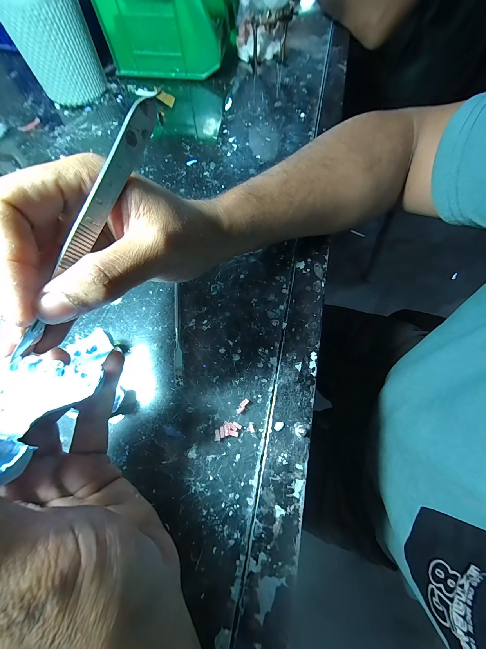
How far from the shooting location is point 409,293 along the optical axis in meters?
1.109

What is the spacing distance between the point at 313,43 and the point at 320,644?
55.45 inches

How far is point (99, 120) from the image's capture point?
34.9cm

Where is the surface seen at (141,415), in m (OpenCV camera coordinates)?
(-0.080, 0.072, 0.196)

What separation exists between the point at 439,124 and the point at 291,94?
0.795 feet

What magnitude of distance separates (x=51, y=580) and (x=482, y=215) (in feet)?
1.118

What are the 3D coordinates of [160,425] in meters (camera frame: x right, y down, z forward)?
(-0.064, 0.079, 0.192)

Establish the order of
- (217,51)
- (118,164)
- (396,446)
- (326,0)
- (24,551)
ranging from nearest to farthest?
(24,551)
(118,164)
(396,446)
(217,51)
(326,0)

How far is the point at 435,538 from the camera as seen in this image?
214 mm

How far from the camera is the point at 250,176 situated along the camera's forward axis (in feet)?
0.997

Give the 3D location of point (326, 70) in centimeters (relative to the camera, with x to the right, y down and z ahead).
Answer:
(13.0, -39.2, 38.4)

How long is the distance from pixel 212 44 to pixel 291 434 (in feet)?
1.677

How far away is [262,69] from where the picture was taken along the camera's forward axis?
40.3 centimetres

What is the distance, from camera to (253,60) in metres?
0.404

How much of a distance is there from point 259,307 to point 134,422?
14.2 centimetres

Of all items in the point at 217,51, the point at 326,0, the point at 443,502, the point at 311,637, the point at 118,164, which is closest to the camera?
the point at 118,164

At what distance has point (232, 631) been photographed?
5.82 inches

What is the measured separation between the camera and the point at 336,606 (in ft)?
2.369

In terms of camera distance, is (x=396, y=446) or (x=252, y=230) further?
(x=396, y=446)

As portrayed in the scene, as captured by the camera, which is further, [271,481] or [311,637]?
[311,637]

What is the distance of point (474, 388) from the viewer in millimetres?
210

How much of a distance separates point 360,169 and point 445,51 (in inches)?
27.84

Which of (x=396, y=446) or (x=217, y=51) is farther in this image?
(x=217, y=51)
